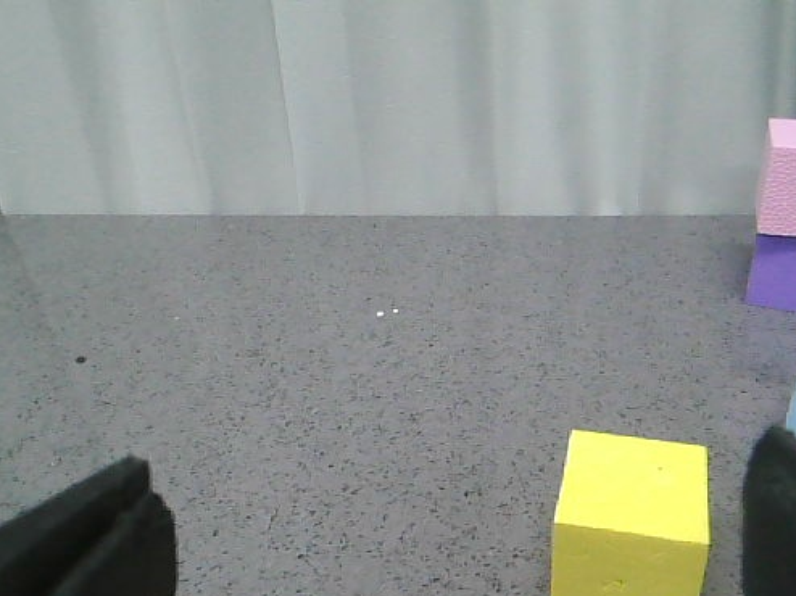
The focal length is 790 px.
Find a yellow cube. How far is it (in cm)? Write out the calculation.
Pixel: (632, 508)
Edges: (555, 526), (708, 548)
Apparent size = √((708 − 555)² + (548 − 526)²) = 155 px
Actual size ≈ 5.8 cm
Distance = focal length × actual size ÷ apparent size = 790 × 5.8 ÷ 155 = 29.6 cm
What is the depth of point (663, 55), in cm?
64.5
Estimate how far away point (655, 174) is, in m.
0.70
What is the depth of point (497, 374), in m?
0.51
